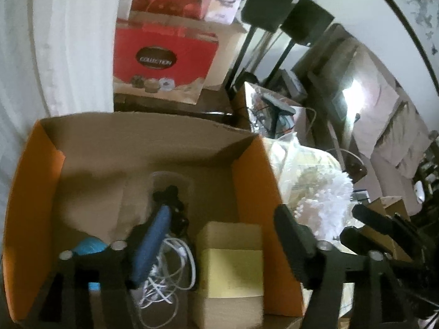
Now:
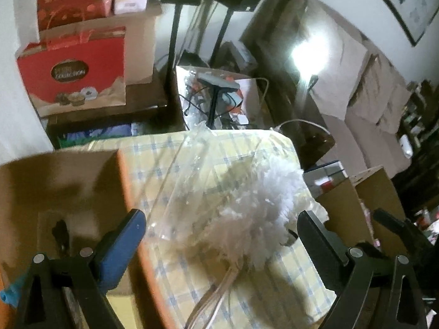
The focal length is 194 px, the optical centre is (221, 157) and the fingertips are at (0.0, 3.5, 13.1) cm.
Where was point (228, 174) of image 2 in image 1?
[302, 178]
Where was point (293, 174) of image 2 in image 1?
[349, 184]
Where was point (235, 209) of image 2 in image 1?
[316, 199]
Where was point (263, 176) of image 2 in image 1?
[332, 181]
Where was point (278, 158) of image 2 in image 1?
[338, 171]
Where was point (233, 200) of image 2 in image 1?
[311, 195]
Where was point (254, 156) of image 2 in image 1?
[317, 169]
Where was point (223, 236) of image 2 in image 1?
[310, 217]
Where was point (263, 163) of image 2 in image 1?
[329, 173]
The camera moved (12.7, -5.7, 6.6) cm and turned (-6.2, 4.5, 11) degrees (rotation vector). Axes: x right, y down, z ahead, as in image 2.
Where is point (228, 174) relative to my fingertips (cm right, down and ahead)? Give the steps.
Same point in image 1: (302, 178)
Lens distortion: too large to triangulate
Depth by eye ≈ 32.3 cm
Right of the camera ≈ 1.3 cm
Down from the camera ≈ 2.7 cm
Offset = (right, down, depth) - fingertips = (1.3, 2.7, 32.3) - (0.0, 3.5, 13.1) = (1.3, -0.8, 19.2) cm
Would closing now pinch that exact spot? no
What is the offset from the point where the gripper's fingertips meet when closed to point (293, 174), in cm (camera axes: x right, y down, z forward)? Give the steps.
Same point in image 1: (349, 184)
Lens distortion: too large to triangulate
Depth by eye ≈ 28.9 cm
Right of the camera ≈ 11.4 cm
Down from the camera ≈ 2.6 cm
Offset = (right, down, depth) - fingertips = (11.4, 2.6, 28.9) - (0.0, 3.5, 13.1) = (11.4, -0.9, 15.8) cm
Would closing now pinch that exact spot? no
